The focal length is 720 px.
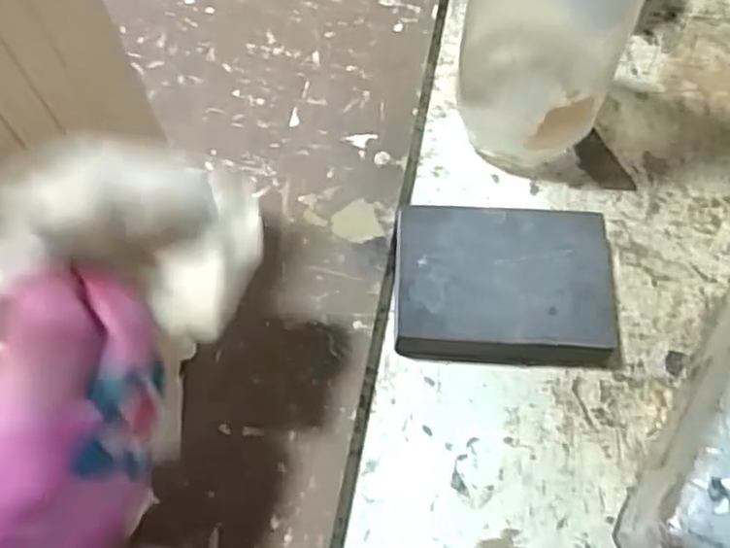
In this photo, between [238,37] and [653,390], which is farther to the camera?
[238,37]

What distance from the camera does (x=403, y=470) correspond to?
322mm

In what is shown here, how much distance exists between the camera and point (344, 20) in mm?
411

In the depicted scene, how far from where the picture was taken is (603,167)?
0.388m

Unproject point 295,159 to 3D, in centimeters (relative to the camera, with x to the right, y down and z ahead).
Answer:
(-3.6, -5.9, 37.2)

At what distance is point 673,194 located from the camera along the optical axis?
382 mm

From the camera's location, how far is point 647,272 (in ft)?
1.193

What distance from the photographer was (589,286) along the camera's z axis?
13.18 inches

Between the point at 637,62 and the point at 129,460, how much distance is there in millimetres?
354

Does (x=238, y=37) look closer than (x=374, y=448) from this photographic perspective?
No

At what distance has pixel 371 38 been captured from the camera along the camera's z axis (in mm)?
405

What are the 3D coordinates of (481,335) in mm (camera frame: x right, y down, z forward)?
(53, 28, 322)

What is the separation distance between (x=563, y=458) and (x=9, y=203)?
0.251 meters

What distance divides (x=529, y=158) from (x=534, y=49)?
5.8 cm

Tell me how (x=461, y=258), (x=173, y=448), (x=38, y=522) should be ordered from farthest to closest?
(x=461, y=258), (x=173, y=448), (x=38, y=522)

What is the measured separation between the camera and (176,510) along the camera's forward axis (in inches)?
11.81

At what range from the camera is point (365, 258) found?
0.348m

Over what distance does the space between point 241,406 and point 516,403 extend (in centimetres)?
12.7

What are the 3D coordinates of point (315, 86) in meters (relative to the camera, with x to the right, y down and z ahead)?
(-0.027, -0.102, 0.391)

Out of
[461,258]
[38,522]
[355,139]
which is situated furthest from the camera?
[355,139]

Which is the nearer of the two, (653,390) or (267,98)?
(653,390)

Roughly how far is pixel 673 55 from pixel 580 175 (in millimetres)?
105

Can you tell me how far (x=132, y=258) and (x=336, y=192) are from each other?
0.526 ft
